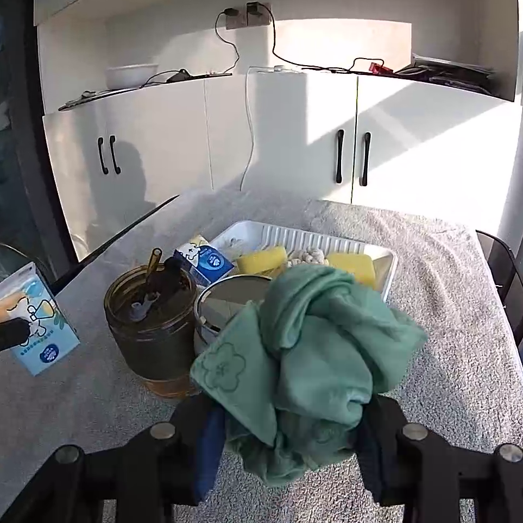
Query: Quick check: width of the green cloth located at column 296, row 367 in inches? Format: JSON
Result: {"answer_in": 1.8}
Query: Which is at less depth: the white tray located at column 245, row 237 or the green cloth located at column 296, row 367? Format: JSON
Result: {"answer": "green cloth"}
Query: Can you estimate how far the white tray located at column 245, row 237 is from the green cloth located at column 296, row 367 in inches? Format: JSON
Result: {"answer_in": 19.4}
